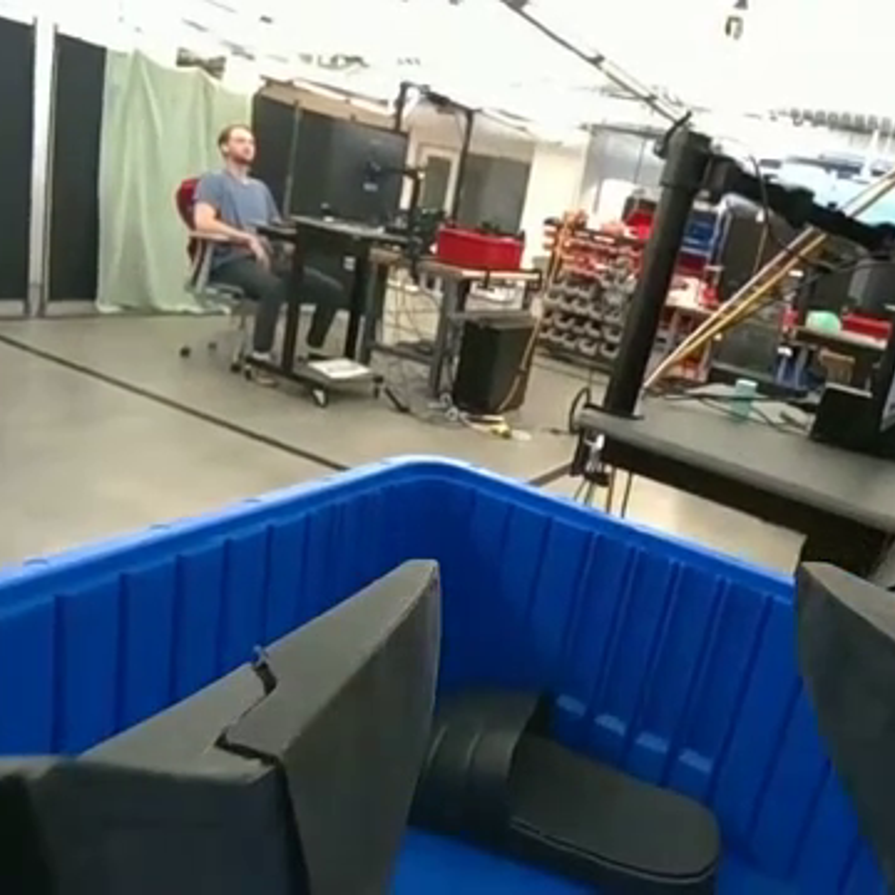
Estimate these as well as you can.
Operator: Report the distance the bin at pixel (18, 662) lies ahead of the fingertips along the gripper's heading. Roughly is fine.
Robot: 18cm
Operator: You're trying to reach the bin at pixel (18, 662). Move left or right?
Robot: left
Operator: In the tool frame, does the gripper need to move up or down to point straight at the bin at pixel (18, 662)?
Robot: down
